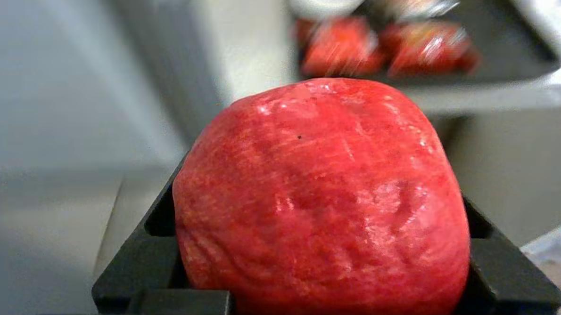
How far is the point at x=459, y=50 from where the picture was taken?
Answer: Around 34.8 centimetres.
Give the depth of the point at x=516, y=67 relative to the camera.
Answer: 36.0 centimetres from the camera.
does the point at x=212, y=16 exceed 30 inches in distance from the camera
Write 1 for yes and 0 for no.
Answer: 0
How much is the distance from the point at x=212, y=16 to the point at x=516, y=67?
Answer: They're about 41.1 centimetres apart.
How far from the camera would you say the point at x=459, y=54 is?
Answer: Somewhere near 34.6 centimetres.
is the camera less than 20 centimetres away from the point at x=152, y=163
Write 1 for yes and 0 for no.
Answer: 0
